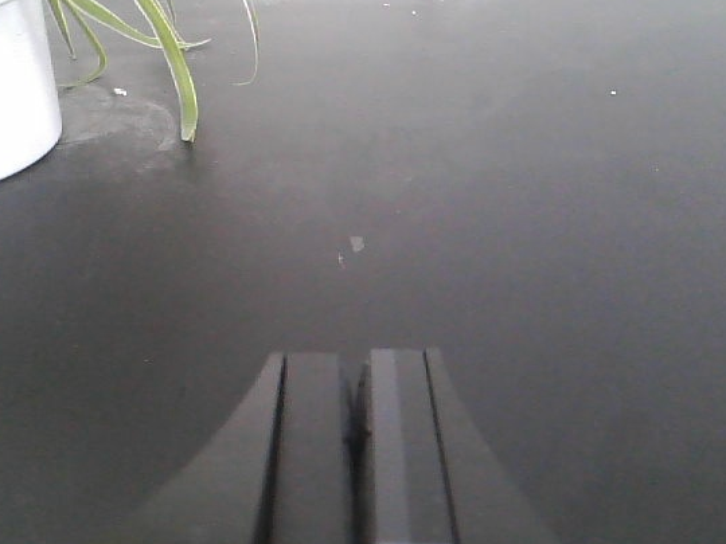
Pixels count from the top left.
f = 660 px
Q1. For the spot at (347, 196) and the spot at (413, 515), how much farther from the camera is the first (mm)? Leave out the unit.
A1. 329

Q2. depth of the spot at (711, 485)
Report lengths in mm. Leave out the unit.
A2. 254

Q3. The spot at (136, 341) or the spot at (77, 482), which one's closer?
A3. spot at (77, 482)

